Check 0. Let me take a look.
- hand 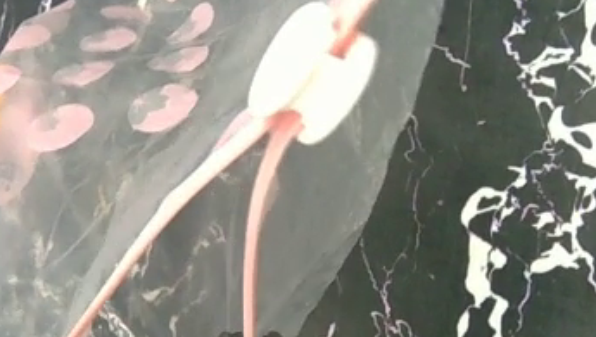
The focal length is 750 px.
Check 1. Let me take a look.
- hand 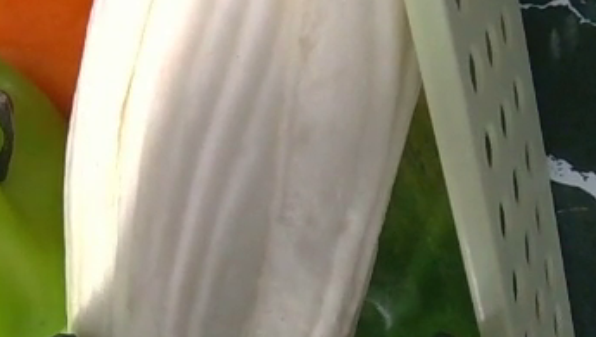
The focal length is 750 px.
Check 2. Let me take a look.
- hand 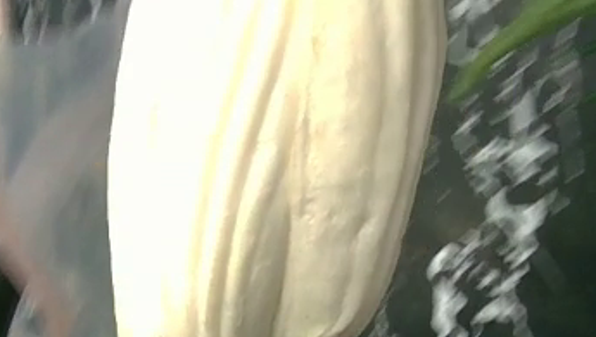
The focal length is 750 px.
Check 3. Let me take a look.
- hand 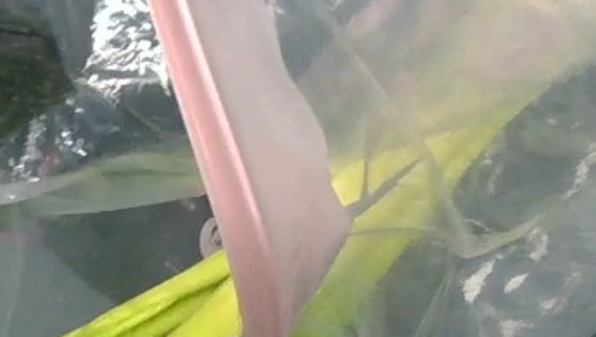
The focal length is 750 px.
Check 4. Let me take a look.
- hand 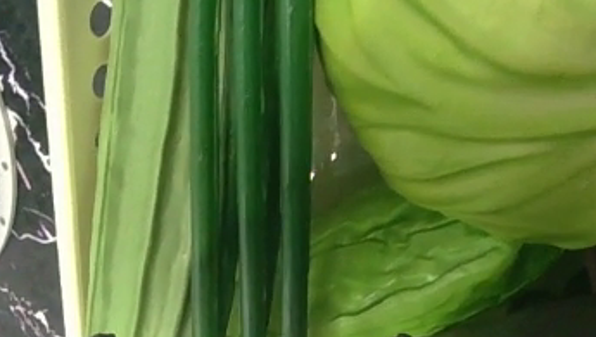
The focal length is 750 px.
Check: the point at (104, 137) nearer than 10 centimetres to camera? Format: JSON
{"estimate": false}
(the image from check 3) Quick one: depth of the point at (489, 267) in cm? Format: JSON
{"estimate_cm": 33.3}
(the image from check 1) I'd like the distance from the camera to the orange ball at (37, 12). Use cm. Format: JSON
{"estimate_cm": 16.9}
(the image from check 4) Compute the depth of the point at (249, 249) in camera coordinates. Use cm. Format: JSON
{"estimate_cm": 15.9}
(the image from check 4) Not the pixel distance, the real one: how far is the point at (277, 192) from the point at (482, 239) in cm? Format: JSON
{"estimate_cm": 5.8}
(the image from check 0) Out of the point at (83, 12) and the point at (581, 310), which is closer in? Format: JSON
{"estimate": "point at (581, 310)"}
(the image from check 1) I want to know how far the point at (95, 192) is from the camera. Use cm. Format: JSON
{"estimate_cm": 12.6}
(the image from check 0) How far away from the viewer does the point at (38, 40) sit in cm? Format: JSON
{"estimate_cm": 49.8}
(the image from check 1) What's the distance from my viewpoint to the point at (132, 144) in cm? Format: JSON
{"estimate_cm": 11.8}
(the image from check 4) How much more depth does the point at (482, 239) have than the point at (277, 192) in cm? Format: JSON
{"estimate_cm": 2.9}
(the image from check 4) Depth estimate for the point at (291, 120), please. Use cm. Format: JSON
{"estimate_cm": 14.3}
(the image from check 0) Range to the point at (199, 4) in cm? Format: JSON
{"estimate_cm": 42.6}
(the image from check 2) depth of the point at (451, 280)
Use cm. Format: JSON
{"estimate_cm": 41.4}
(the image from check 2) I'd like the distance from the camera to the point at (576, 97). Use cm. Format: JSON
{"estimate_cm": 35.7}
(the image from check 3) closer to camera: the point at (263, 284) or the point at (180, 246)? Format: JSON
{"estimate": "point at (263, 284)"}
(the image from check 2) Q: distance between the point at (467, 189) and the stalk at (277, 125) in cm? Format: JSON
{"estimate_cm": 29.6}
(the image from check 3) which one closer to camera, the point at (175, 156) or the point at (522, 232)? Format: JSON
{"estimate": "point at (522, 232)"}
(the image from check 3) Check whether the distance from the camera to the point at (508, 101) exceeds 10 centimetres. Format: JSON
{"estimate": true}
